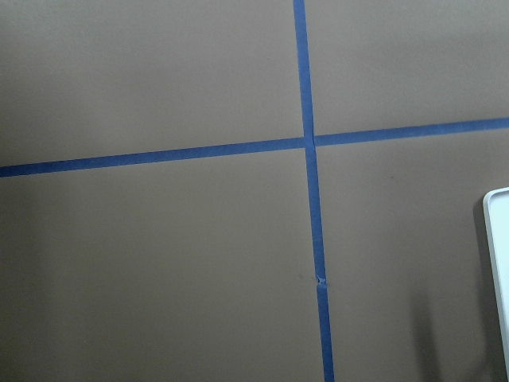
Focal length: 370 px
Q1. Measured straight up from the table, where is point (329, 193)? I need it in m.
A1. roughly 0.000 m

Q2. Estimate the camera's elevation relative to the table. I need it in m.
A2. roughly 0.344 m

